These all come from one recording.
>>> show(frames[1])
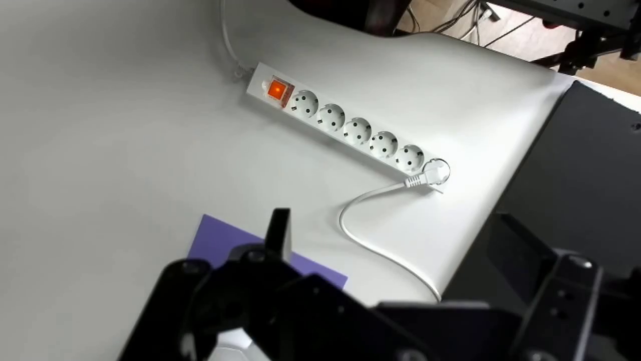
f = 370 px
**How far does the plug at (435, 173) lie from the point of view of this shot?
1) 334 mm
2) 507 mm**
2

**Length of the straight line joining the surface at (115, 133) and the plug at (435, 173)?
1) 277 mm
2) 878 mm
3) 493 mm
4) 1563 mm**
3

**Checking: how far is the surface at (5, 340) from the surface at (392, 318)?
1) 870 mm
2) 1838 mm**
1

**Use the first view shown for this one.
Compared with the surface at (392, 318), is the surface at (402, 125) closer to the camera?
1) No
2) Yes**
1

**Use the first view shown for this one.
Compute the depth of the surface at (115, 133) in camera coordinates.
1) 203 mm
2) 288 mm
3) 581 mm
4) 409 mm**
3

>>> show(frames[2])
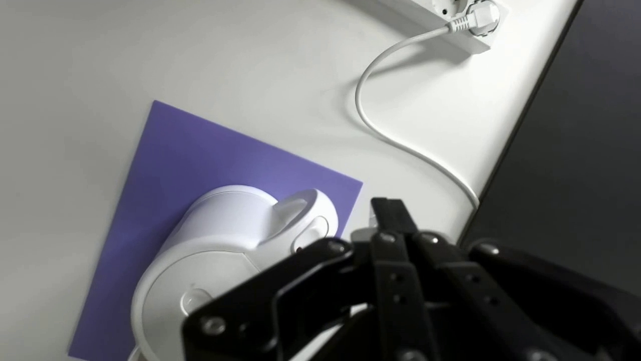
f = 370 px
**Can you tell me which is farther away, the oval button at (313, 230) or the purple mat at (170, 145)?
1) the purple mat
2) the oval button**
1

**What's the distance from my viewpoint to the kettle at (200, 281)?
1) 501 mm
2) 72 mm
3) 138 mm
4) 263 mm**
4

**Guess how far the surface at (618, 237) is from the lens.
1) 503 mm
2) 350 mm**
1

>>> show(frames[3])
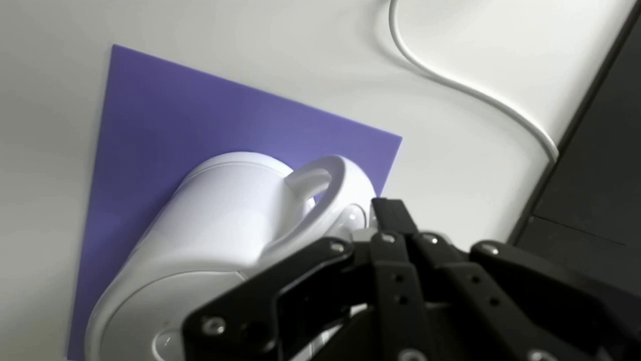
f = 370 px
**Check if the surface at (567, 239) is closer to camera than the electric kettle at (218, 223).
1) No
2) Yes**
1

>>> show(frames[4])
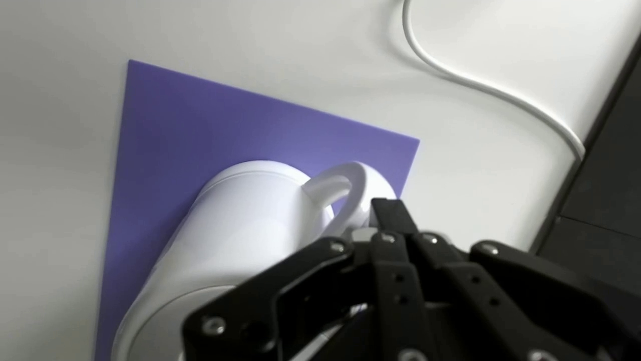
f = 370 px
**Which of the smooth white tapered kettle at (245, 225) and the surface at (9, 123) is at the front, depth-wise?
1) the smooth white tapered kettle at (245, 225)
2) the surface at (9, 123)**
1

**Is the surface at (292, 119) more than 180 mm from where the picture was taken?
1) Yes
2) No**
1

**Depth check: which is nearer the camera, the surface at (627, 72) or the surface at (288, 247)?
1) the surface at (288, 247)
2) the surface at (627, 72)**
1

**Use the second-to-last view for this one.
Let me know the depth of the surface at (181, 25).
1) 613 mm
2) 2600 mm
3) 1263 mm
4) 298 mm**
4

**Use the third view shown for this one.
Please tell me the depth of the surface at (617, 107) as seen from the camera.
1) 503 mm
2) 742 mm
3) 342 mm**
3

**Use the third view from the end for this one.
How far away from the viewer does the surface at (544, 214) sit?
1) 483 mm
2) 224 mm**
1

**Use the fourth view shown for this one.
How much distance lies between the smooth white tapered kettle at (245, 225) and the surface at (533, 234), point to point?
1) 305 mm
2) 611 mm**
1

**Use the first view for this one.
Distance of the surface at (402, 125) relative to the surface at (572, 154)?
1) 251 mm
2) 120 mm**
1

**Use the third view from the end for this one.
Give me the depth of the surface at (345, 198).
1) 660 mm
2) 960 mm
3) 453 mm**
3

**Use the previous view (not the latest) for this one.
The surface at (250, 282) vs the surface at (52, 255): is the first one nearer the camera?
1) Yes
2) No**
1

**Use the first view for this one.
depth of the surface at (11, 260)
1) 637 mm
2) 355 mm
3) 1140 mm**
1

